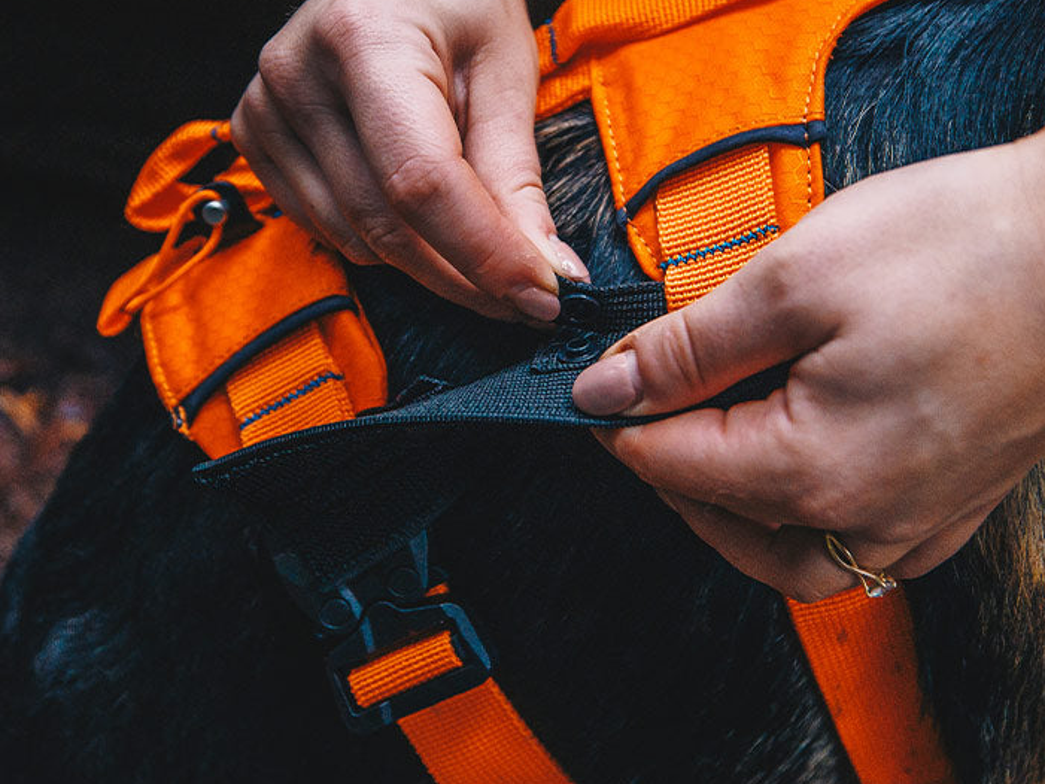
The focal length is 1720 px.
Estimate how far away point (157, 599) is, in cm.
45.0
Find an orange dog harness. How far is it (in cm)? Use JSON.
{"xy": [686, 228], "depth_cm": 39.7}
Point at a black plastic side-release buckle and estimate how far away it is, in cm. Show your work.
Pixel: (388, 629)
Edge pixels: (279, 553), (465, 690)
Apparent size = sqrt((465 - 279)^2 + (690 - 553)^2) = 231 px
Actual size ≈ 5.6 cm
Depth = focal length * actual size / apparent size = 1720 * 5.6 / 231 = 41.7 cm
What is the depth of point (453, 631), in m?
0.418
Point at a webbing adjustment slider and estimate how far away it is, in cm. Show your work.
Pixel: (404, 661)
Edge pixels: (333, 692), (474, 631)
Apparent size = sqrt((474 - 333)^2 + (692 - 631)^2) = 154 px
Actual size ≈ 3.7 cm
Depth = focal length * actual size / apparent size = 1720 * 3.7 / 154 = 41.3 cm
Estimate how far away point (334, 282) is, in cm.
43.3
